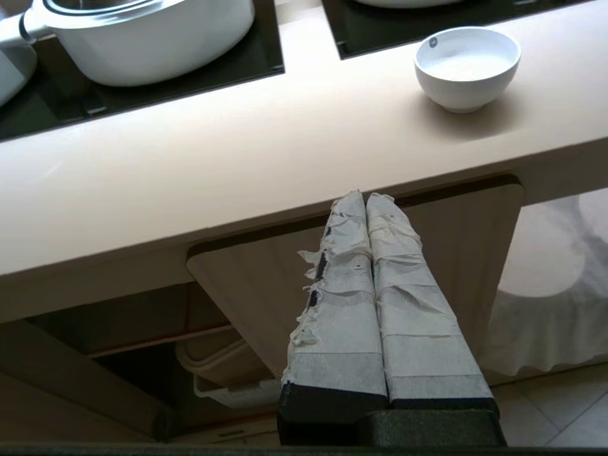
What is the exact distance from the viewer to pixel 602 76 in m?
0.47

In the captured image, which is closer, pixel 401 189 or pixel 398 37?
pixel 401 189

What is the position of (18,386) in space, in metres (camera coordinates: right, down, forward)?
(-0.490, 0.272, 0.731)

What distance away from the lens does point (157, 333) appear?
2.902 feet

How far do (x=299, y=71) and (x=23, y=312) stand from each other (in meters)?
0.51

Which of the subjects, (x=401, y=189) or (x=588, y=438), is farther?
(x=588, y=438)

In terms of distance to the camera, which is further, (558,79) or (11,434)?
(11,434)

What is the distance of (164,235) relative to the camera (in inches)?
18.04

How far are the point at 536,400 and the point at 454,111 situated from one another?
958 mm

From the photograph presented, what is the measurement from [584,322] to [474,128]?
1.953 ft

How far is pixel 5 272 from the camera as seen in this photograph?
1.578ft

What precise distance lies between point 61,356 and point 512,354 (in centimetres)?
93.6

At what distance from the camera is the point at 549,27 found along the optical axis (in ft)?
1.84

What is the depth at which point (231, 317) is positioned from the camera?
597mm

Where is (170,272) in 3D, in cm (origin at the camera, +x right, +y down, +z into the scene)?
(-16.5, 5.4, 52.0)

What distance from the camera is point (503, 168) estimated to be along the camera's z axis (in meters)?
0.43

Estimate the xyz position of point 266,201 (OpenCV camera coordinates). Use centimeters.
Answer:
(-4.1, -3.0, 45.7)

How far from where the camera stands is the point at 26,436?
28.42 inches

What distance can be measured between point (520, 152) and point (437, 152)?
0.282 ft

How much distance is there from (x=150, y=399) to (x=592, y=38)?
1.20 meters

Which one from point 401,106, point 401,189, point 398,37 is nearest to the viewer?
point 401,189

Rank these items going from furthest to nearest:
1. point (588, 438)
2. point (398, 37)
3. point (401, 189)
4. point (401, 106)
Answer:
point (588, 438) → point (398, 37) → point (401, 106) → point (401, 189)

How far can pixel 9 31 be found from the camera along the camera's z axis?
2.317 feet
